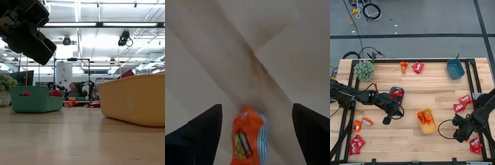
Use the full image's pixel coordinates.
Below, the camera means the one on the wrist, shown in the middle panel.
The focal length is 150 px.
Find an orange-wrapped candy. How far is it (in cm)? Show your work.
Location: (248, 135)
Edges: (231, 135), (268, 137)
Size in pixels = sqrt((268 - 231)^2 + (137 - 135)^2) = 37 px
Physical size ≈ 3.2 cm
Distance from the camera = focal length * physical size / size in pixels = 150 * 3.2 / 37 = 13.0 cm
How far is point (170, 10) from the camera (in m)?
0.127
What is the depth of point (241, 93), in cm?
13.8
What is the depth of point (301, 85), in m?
0.123
